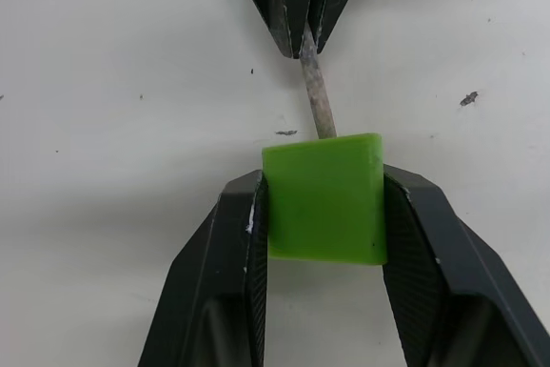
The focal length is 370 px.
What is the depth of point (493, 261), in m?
0.06
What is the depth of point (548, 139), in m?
0.11
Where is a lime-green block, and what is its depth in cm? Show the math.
Pixel: (324, 183)
Endpoints: (322, 140), (326, 260)
Span in pixels = √((326 − 322)² + (260 − 140)²) = 120 px
Actual span ≈ 2.7 cm
Distance = focal length × actual span ÷ span in pixels = 370 × 2.7 ÷ 120 = 8.3 cm
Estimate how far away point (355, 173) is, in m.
0.08
